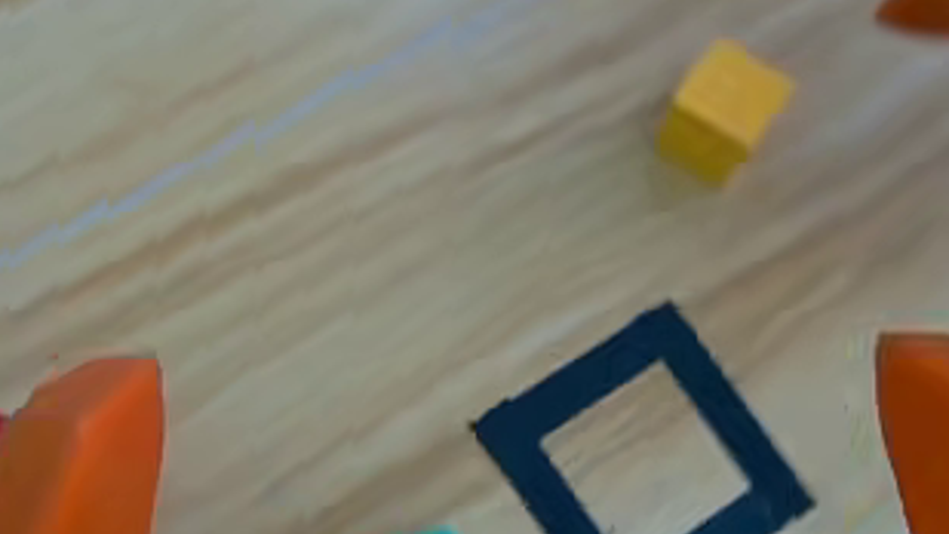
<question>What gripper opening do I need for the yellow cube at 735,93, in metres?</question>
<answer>It measures about 0.039 metres.</answer>
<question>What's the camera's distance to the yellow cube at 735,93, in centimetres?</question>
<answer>I'd estimate 49.4 centimetres.</answer>
